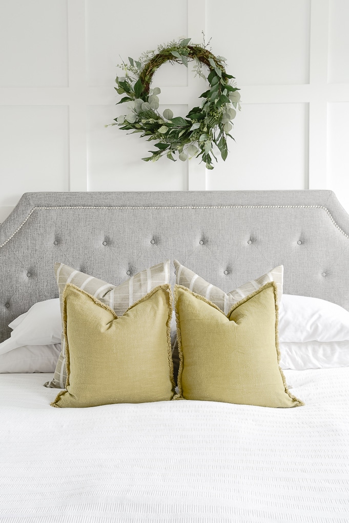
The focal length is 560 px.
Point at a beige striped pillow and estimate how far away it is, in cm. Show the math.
Pixel: (105, 297)
Edge pixels: (44, 384), (168, 259)
Apparent span = sqrt((168 - 44)**2 + (384 - 259)**2) = 176 px
Physical span ~ 72.7 cm
Distance = focal length * physical span / apparent span = 560 * 72.7 / 176 = 231.3 cm
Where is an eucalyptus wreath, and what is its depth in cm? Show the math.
Pixel: (179, 127)
Edge pixels: (119, 64), (233, 138)
Apparent span = sqrt((233 - 119)**2 + (138 - 64)**2) = 136 px
Physical span ~ 70.0 cm
Distance = focal length * physical span / apparent span = 560 * 70.0 / 136 = 288.2 cm
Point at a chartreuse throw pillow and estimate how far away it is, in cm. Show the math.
Pixel: (231, 349)
Edge pixels: (177, 285), (276, 406)
Apparent span = sqrt((276 - 177)**2 + (406 - 285)**2) = 156 px
Physical span ~ 59.4 cm
Distance = focal length * physical span / apparent span = 560 * 59.4 / 156 = 213.2 cm
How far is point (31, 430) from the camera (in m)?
1.921
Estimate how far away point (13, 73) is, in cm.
301.1
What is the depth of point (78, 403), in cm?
210.5
